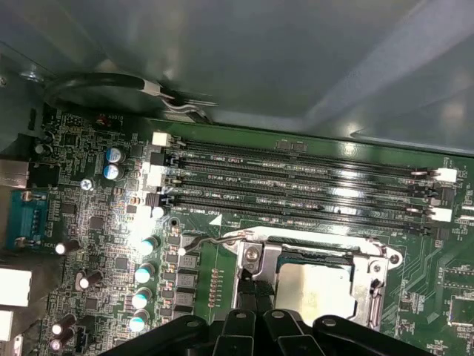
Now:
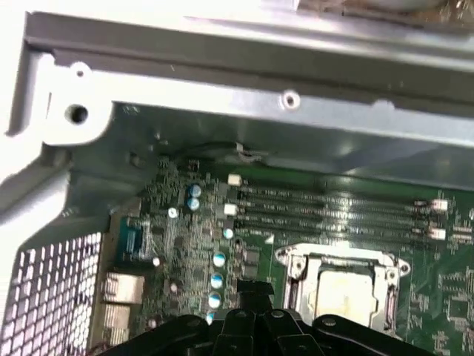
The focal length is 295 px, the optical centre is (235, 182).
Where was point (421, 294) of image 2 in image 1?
[415, 292]
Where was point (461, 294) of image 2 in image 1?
[468, 292]
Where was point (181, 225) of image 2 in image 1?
[100, 200]
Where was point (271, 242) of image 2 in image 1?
[218, 224]
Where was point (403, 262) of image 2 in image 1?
[393, 252]
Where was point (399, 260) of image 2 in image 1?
[388, 249]
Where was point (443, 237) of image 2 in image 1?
[448, 219]
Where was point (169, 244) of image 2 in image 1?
[83, 225]
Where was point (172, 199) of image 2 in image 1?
[86, 166]
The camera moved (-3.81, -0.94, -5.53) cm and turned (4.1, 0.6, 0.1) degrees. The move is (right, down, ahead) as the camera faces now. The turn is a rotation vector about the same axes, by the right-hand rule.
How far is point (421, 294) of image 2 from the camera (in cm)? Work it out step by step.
Same point in image 1: (415, 292)
Lens distortion: small
Corrected for the turn = (415, 292) rotated by (-4.1, -0.6, -0.1) degrees = (416, 316)
Parallax in y = 316 − 294 = 22 px
Pixels from centre = 316 − 182 = 134 px
Depth = (focal length × move down − pixels from centre × move ahead) / parallax = (295 × (-0.94) − 134 × (-5.53)) / 22 = (-277.3 − (-741.02)) / 22 = 463.72 / 22 = 21.1 cm
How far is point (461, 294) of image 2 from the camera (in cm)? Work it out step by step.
Same point in image 1: (468, 292)
Lens distortion: small
Corrected for the turn = (468, 292) rotated by (-4.1, -0.6, -0.1) degrees = (470, 315)
Parallax in y = 315 − 294 = 21 px
Pixels from centre = 315 − 182 = 133 px
Depth = (focal length × move down − pixels from centre × move ahead) / parallax = (295 × (-0.94) − 133 × (-5.53)) / 21 = (-277.3 − (-735.49)) / 21 = 458.19 / 21 = 21.8 cm
